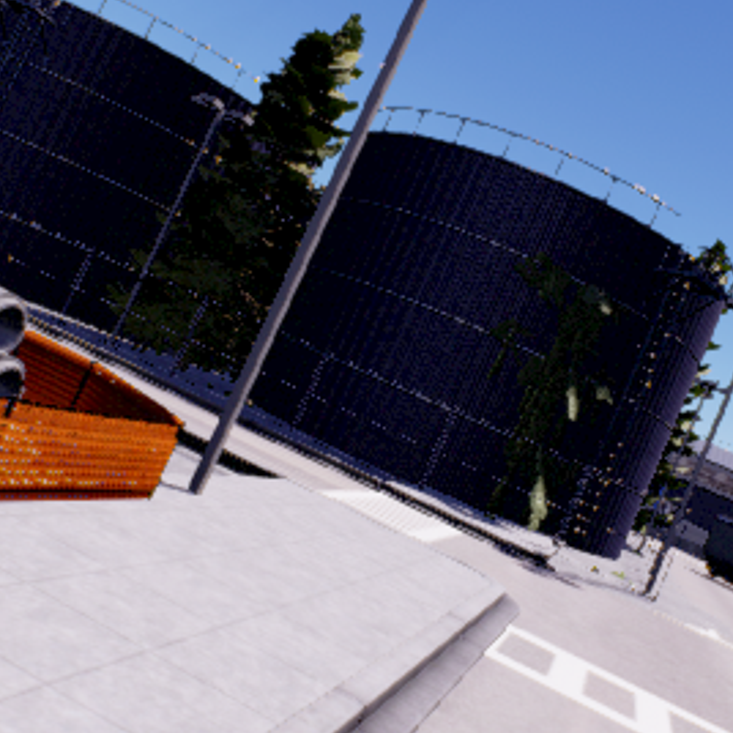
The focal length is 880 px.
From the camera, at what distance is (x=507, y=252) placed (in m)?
31.5

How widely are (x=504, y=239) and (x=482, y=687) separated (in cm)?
2270

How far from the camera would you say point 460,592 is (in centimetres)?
1490

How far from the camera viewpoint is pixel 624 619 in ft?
70.8

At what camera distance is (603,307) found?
31.0 meters

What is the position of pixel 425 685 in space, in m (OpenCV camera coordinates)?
(0.72, 3.58, 9.91)

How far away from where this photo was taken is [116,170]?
128 feet

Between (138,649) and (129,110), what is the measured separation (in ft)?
116

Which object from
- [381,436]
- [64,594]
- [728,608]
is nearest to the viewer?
[64,594]

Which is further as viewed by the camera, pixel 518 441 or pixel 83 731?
pixel 518 441

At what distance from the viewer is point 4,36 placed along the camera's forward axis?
39.0 m

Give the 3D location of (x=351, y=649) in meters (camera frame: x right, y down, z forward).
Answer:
(-0.10, 3.00, 9.43)

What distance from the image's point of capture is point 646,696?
14203mm

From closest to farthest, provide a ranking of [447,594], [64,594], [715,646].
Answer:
1. [64,594]
2. [447,594]
3. [715,646]

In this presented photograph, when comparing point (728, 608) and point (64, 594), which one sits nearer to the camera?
point (64, 594)

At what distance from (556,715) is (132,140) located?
3379 cm

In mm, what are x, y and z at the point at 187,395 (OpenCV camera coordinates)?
(-5472, 893, 28666)

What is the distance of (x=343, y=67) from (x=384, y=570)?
27922 mm

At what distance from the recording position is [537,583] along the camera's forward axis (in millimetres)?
21322

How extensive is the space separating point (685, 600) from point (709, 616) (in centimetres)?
183

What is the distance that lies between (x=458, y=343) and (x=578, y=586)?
34.8 feet

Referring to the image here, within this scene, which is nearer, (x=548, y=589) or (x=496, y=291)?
(x=548, y=589)

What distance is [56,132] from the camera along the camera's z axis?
3857 cm
